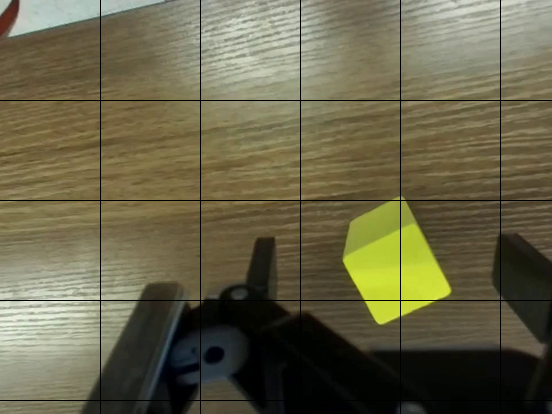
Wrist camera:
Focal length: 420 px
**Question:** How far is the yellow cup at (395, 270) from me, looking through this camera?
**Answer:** Depth: 15.4 centimetres.

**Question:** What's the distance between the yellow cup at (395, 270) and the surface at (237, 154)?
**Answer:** Roughly 11.1 centimetres.

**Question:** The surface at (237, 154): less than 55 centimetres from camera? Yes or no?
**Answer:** yes

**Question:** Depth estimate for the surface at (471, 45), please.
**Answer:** I'd estimate 19.0 centimetres.

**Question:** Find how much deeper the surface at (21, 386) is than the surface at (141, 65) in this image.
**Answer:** Approximately 5.3 centimetres.

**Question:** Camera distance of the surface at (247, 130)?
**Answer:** Estimated at 22.4 centimetres.

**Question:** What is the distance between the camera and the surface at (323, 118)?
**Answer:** About 21.3 centimetres.

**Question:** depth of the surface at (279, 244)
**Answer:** 23.0 centimetres from the camera.

